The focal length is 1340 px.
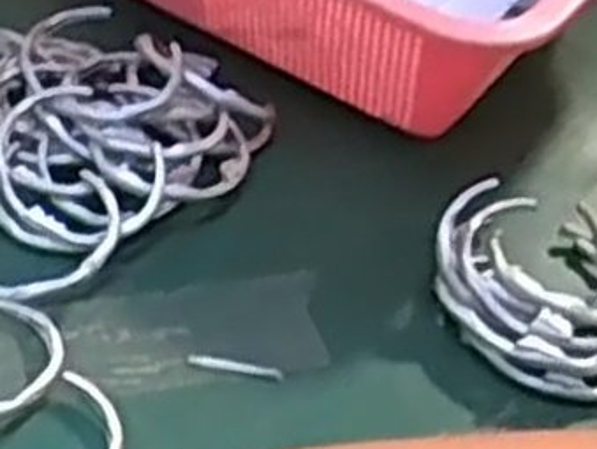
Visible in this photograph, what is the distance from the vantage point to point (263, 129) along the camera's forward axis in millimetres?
535

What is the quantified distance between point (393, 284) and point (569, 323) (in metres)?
0.06

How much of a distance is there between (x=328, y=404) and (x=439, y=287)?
6.1 centimetres

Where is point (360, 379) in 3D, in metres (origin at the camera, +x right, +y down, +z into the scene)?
(0.020, 0.053, 0.466)

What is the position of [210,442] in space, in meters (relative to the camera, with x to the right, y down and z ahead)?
(-0.029, 0.071, 0.438)

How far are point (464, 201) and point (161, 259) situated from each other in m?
0.11

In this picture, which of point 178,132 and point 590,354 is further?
point 178,132

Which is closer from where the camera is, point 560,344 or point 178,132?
point 560,344

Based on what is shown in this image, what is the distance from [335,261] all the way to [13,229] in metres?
0.12

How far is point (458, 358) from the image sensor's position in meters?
0.48

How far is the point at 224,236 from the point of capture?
1.656 ft

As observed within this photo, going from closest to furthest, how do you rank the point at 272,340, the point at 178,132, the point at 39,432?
1. the point at 39,432
2. the point at 272,340
3. the point at 178,132

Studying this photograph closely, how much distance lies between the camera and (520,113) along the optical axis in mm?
574

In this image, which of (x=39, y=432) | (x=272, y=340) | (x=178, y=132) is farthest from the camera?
(x=178, y=132)

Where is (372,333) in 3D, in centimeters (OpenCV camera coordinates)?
(2.5, 3.8, 48.0)

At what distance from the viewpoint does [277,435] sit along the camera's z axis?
1.463 feet

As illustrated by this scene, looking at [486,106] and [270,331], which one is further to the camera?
[486,106]

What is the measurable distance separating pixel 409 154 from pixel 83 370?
6.69 inches

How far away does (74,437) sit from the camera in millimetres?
426

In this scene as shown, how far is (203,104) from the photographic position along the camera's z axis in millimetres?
514

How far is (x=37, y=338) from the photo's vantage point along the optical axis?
1.486 feet

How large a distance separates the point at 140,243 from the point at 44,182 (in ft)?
0.14

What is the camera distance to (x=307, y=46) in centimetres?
55.0
